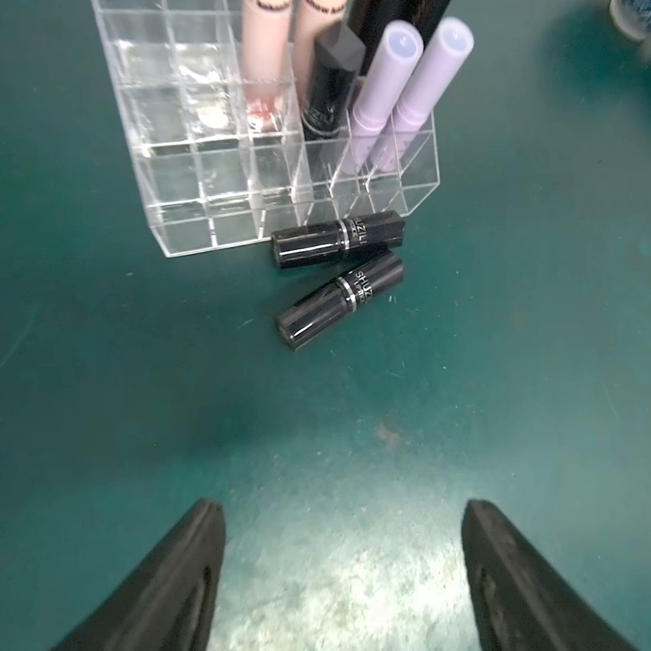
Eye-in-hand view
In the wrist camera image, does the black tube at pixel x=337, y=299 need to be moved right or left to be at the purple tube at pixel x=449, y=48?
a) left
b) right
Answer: b
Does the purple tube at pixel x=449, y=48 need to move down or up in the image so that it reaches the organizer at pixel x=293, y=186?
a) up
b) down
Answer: b
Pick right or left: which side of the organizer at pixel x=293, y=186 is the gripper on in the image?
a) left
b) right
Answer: b
